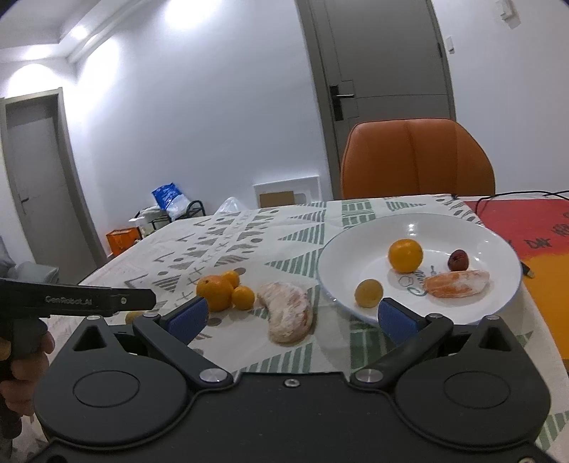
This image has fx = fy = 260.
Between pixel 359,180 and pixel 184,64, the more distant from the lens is pixel 184,64.
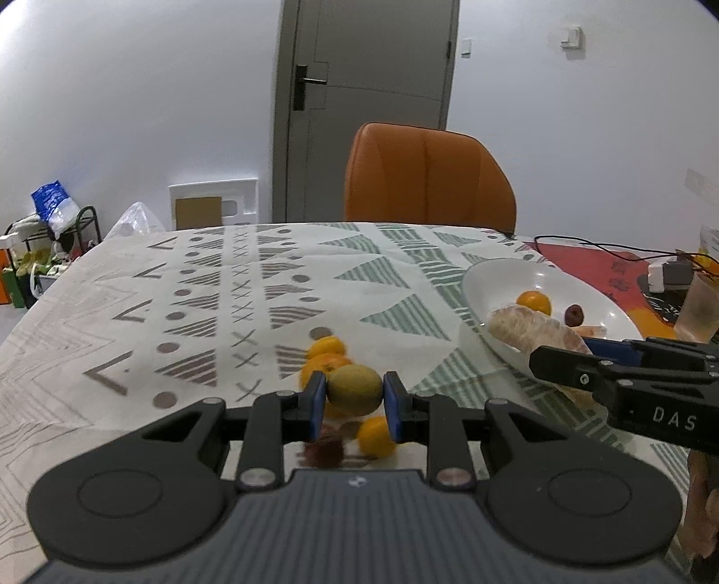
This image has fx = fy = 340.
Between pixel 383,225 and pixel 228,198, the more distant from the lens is pixel 228,198.
